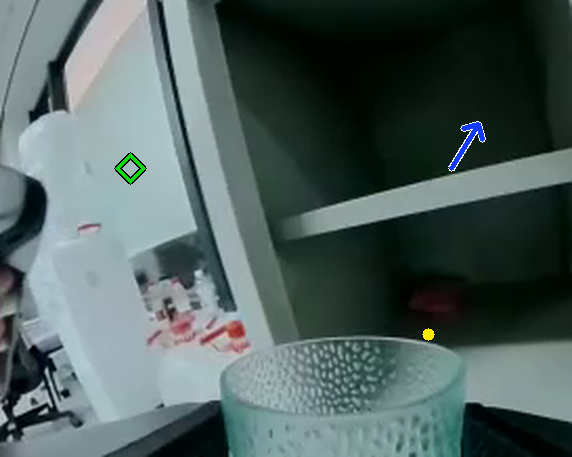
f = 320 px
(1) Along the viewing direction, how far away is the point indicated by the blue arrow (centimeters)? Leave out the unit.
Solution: 45.7
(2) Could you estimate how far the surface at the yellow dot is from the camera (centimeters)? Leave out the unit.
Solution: 41.3
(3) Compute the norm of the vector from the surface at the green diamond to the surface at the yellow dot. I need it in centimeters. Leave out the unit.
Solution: 183.0
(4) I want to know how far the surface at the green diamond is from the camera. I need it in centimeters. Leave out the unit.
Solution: 178.5
